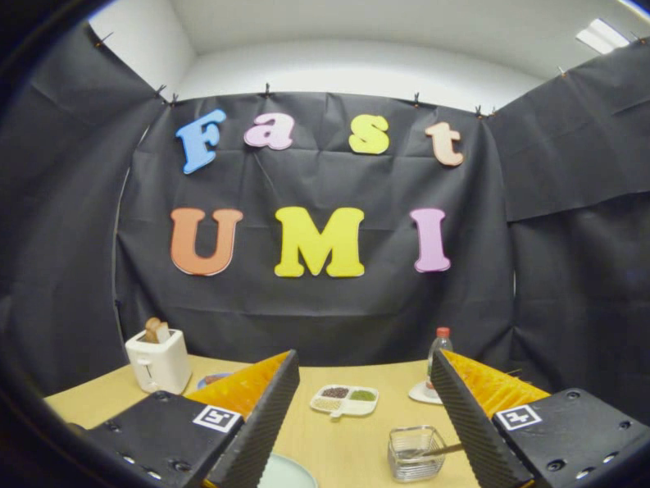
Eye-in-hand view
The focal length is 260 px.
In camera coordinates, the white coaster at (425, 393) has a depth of 53.1 centimetres.
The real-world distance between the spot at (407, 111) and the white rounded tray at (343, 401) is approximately 135.6 centimetres.
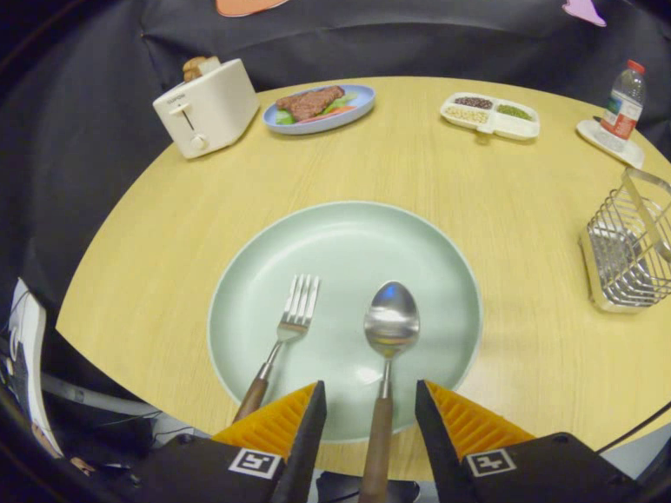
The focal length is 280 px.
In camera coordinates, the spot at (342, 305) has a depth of 20.7 centimetres.
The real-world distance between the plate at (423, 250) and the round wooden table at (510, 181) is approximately 16.6 centimetres.
